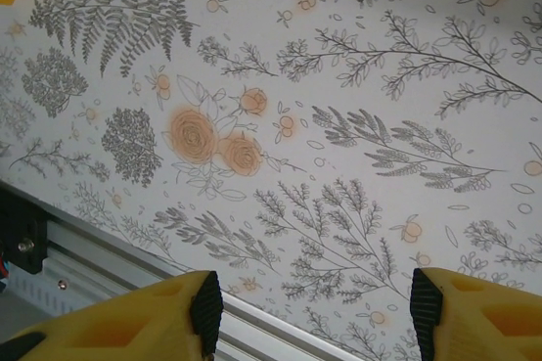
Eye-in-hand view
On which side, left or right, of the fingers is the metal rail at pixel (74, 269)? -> Left.
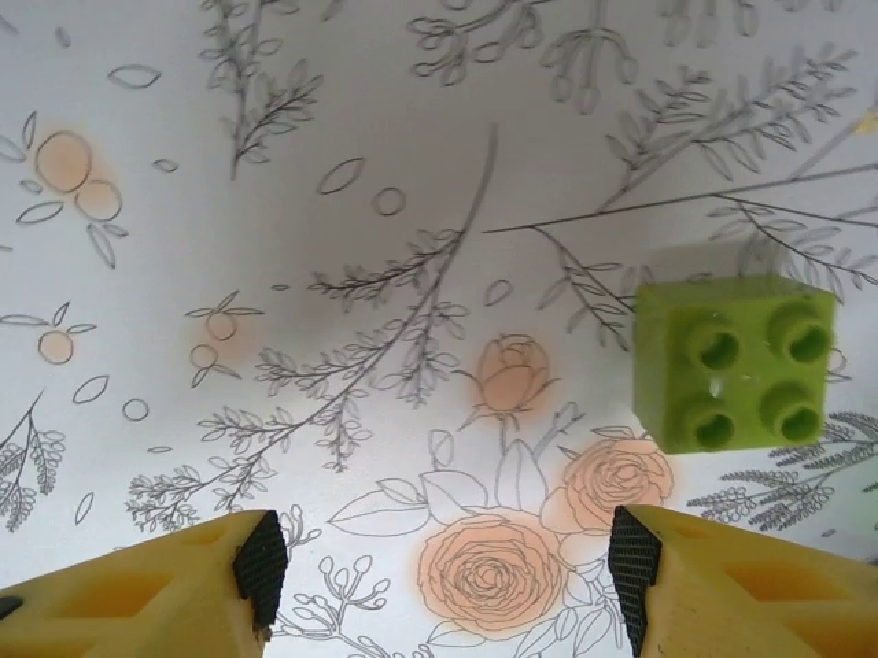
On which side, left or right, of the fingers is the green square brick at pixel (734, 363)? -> Right.
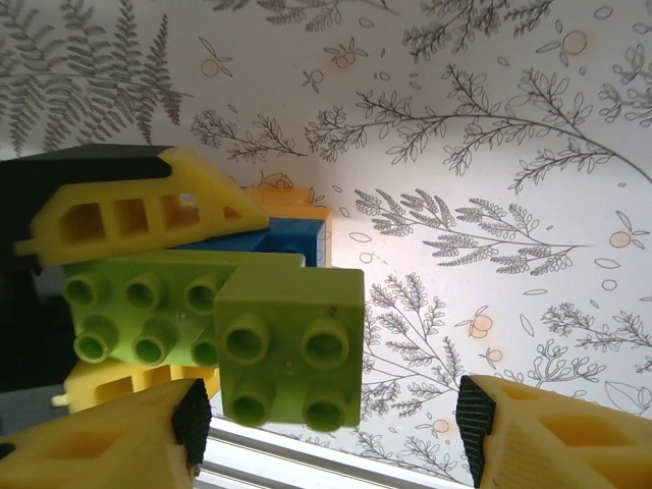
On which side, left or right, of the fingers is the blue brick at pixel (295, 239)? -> Left.
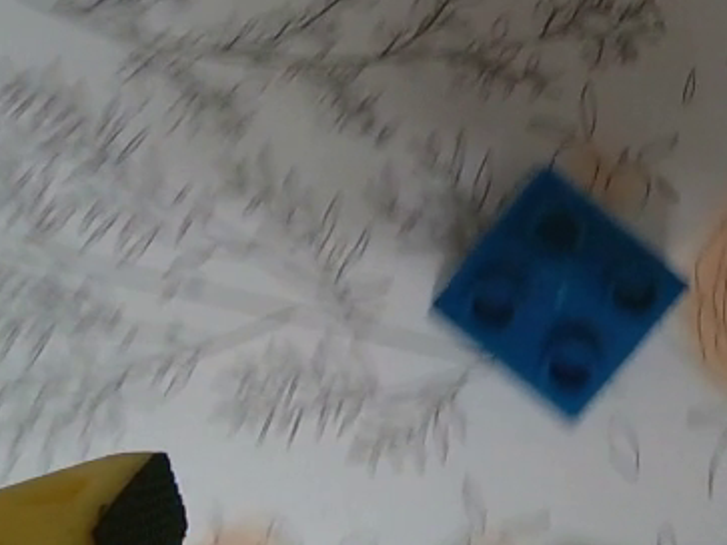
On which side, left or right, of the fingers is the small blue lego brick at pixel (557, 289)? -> Right.
